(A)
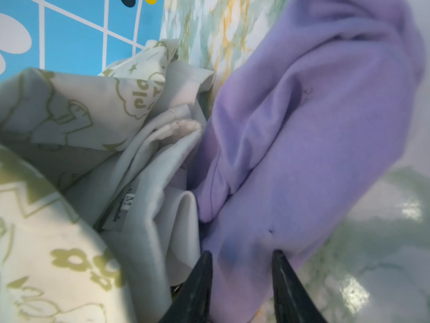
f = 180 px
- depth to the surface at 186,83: 0.146 metres.
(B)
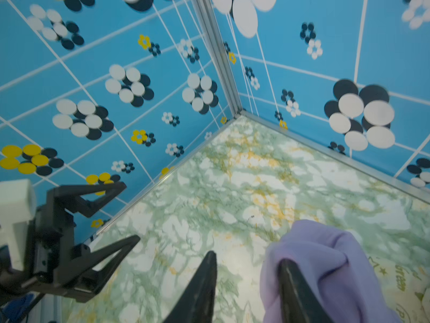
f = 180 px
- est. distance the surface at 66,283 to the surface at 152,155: 0.481 metres.
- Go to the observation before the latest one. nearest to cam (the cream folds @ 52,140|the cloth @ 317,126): The cloth.
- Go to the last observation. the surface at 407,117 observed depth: 0.284 metres.
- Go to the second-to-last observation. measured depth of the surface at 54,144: 0.109 metres.
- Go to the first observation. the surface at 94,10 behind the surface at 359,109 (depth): 0.224 metres.
